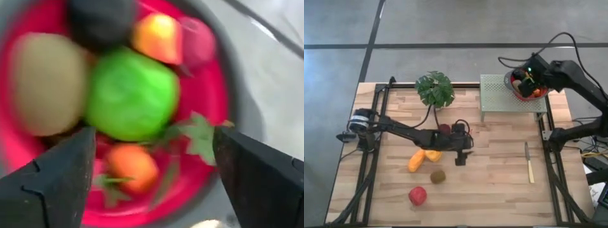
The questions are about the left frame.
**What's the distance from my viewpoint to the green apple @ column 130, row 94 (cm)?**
18.7

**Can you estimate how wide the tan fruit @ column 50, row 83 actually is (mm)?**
51

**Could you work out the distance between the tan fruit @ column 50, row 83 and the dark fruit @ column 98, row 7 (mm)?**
56

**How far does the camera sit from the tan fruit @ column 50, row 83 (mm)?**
168

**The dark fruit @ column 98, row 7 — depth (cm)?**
16.7

